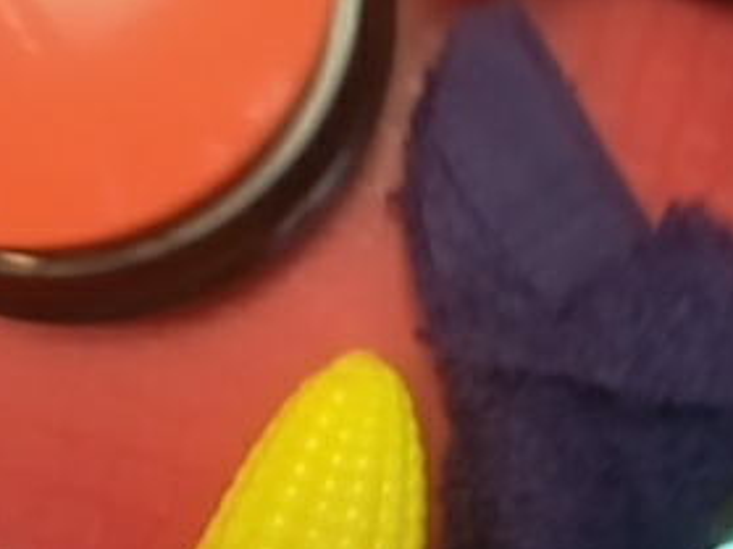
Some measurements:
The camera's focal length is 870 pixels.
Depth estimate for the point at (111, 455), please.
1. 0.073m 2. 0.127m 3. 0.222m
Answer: 2
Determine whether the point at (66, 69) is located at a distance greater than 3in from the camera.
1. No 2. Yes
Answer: 2
